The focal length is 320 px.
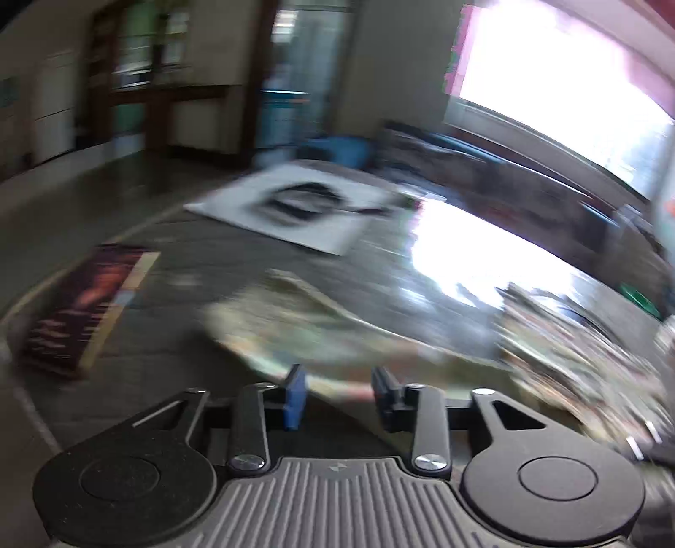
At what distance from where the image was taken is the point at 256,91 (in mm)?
2137

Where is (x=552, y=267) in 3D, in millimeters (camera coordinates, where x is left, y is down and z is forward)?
(-415, -57, 512)

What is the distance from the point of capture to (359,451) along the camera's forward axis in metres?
0.180

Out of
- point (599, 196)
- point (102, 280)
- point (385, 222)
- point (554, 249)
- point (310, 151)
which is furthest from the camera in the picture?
point (599, 196)

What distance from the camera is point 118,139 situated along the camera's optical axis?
2.831m

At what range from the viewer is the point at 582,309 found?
411 millimetres

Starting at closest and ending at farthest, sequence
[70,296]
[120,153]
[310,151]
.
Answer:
[70,296], [310,151], [120,153]

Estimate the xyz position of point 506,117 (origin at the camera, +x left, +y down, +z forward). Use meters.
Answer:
(-1.384, -1.493, 2.031)

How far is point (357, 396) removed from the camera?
0.656ft

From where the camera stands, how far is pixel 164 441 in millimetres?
61

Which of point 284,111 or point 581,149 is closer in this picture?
point 581,149

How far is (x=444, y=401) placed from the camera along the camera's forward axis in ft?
0.294

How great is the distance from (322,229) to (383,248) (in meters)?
0.082

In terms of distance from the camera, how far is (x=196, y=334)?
226 mm

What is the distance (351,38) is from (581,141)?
6.784 feet

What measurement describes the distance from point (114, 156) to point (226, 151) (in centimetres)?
146.0

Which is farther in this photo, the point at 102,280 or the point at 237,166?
the point at 237,166

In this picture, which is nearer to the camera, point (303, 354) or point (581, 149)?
point (303, 354)

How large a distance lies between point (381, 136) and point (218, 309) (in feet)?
5.937

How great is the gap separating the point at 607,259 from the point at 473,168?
1069 millimetres

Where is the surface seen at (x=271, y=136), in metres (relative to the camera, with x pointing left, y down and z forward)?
(0.752, -1.757, 3.077)

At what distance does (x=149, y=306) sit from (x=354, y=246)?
0.242m

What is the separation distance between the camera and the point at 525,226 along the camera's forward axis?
5.121 feet
